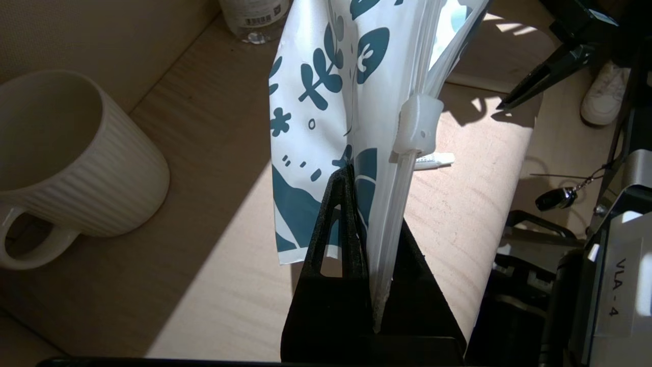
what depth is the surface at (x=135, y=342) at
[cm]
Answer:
22.6cm
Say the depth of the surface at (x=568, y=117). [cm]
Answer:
113.4cm
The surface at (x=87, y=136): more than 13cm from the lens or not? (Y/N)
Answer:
Y
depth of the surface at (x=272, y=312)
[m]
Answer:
0.238m
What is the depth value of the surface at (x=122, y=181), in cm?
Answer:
22.2cm
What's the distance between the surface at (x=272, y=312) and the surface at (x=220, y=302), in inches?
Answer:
1.5in
